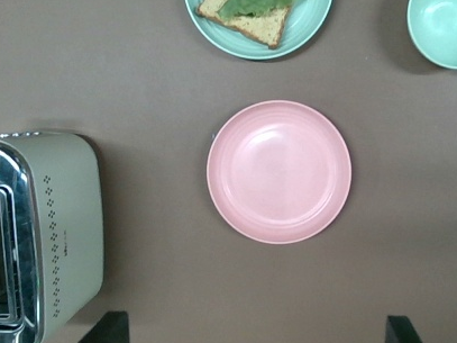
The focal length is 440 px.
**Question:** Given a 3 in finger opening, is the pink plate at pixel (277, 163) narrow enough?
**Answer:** No.

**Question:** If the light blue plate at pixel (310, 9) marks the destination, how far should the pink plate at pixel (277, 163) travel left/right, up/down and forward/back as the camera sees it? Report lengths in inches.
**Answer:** Right 1.7 in, up 8.1 in and back 1.5 in.

